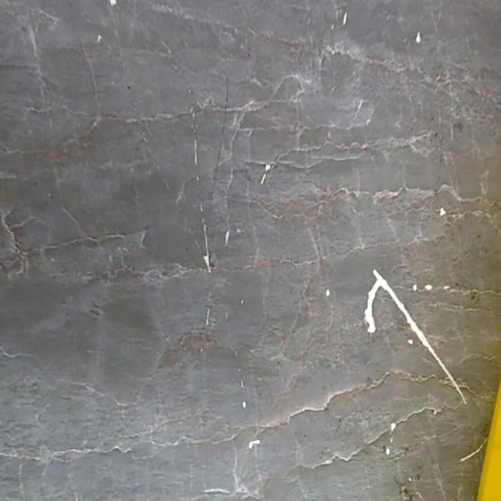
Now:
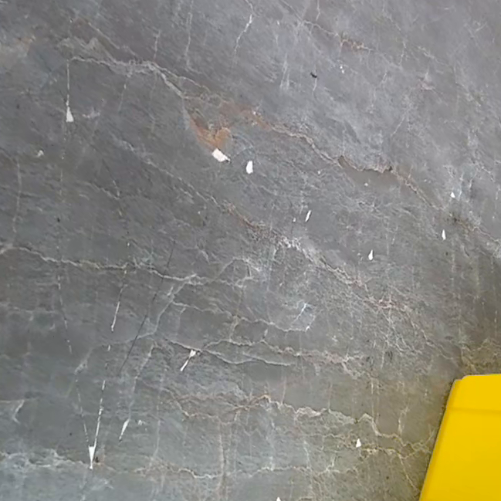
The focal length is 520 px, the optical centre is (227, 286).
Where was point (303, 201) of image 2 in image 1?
[337, 6]
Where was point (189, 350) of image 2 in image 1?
[264, 165]
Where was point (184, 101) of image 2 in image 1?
out of view
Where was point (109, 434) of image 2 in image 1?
[216, 244]
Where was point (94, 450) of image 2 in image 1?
[208, 258]
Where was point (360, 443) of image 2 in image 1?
[444, 211]
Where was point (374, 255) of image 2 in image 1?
[422, 37]
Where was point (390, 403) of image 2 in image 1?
[468, 170]
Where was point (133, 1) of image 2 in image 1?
out of view
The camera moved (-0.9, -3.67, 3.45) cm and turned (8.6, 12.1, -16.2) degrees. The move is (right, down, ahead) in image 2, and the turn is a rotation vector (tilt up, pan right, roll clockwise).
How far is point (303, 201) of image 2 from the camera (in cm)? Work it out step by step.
Match in image 1: (337, 6)
Lens distortion: small, but non-square pixels can throw off triangulation
Estimated depth ≈ 22.7 cm
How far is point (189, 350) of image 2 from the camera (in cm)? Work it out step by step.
Match in image 1: (264, 165)
Lens distortion: small, but non-square pixels can throw off triangulation
Estimated depth ≈ 18.8 cm
